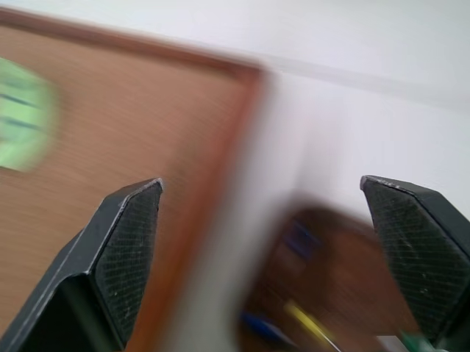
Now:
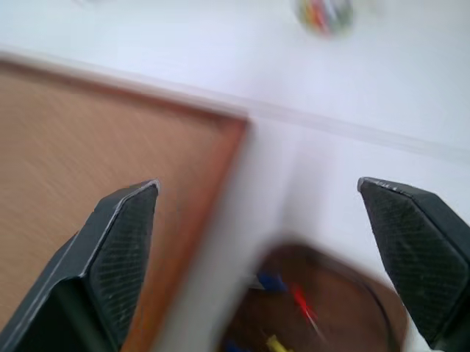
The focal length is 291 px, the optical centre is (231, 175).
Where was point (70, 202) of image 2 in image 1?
[66, 165]
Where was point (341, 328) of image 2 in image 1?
[363, 285]
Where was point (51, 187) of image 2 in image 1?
[45, 151]
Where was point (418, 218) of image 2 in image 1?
on the gripper
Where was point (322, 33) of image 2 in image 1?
out of view
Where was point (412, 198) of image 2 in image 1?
on the gripper
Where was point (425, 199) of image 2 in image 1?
on the gripper
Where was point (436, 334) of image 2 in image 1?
on the gripper
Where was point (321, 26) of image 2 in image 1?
out of view
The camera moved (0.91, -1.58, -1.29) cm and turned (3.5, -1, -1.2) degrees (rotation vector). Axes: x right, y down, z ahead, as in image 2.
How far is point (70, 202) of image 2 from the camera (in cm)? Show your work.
Match in image 1: (66, 165)
Lens distortion: small
With the camera's turn undone = (66, 165) rotated by (-3.5, 1, 1.2) degrees = (73, 179)
Parallax in y = 179 - 202 = -23 px
Pixels from centre = 179 - 175 = 4 px
Depth = (focal length * move down - pixels from centre * move ahead) / parallax = (291 * (-1.58) - 4 * (-1.29)) / (-23) = (-459.78 - (-5.16)) / (-23) = -454.62 / (-23) = 19.8 cm
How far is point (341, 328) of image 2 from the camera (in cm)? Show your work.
Match in image 1: (363, 285)
Lens distortion: small
With the camera's turn undone = (363, 285) rotated by (-3.5, 1, 1.2) degrees = (370, 310)
Parallax in x = 370 - 341 = 29 px
Pixels from centre = 370 - 231 = 139 px
Depth = (focal length * move right - pixels from centre * move ahead) / parallax = (291 * 0.91 - 139 * (-1.29)) / 29 = (264.81 - (-179.31)) / 29 = 444.12 / 29 = 15.3 cm
